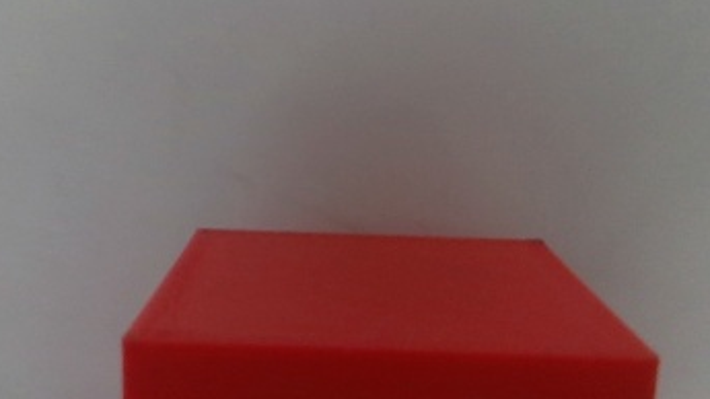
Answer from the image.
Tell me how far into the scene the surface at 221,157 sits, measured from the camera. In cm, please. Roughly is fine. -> around 15 cm
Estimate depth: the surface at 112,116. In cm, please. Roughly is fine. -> around 15 cm
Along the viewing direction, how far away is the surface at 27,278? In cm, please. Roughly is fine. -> around 15 cm
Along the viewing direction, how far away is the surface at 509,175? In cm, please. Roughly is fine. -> around 15 cm
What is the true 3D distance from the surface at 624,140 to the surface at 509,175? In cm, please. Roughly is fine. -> around 2 cm
